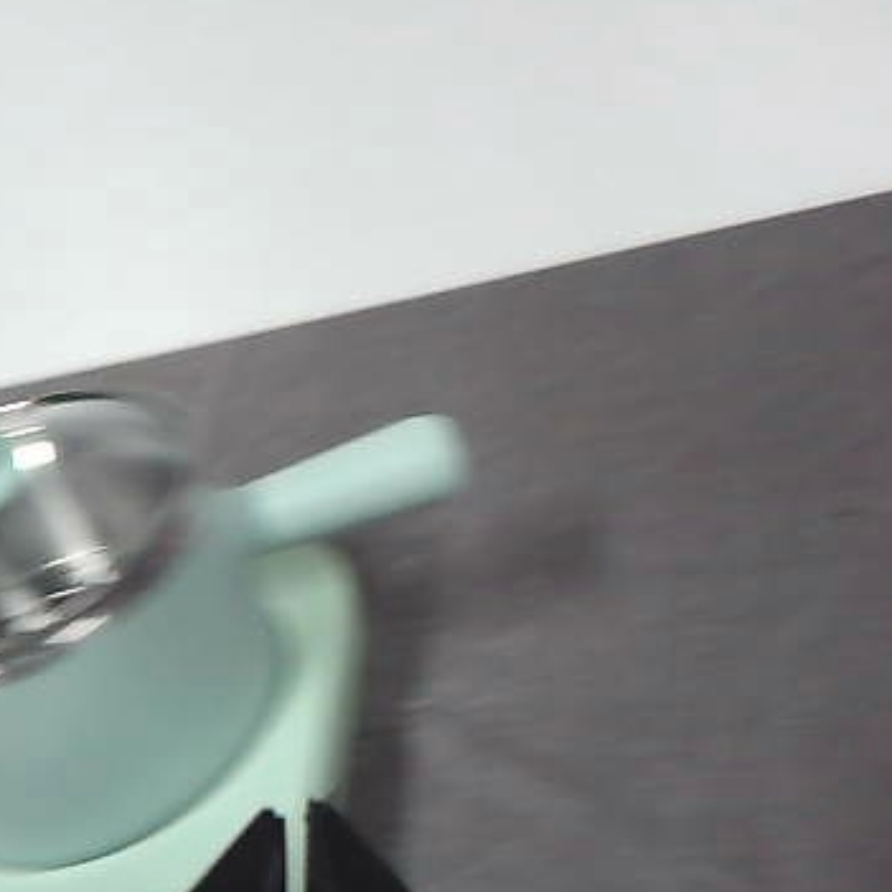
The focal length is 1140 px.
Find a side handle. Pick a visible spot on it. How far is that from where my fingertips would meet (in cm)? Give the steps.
Where the fingertips would meet: at (298, 846), depth: about 12.3 cm
Side handle: at (402, 466), depth: about 39.1 cm
Ahead = object depth - fingertip depth = 39.1 - 12.3 = 26.8 cm
Right of the fingertips: about 3.8 cm
Down from the fingertips: about -6.5 cm
Distance = sqrt(ahead^2 + right^2 + down^2) = sqrt(26.8^2 + 3.8^2 + (-6.5)^2) = 27.8 cm
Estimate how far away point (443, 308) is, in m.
0.729
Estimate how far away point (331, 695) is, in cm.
41.1
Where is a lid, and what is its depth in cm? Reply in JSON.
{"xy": [11, 524], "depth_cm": 37.5}
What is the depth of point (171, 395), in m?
0.752
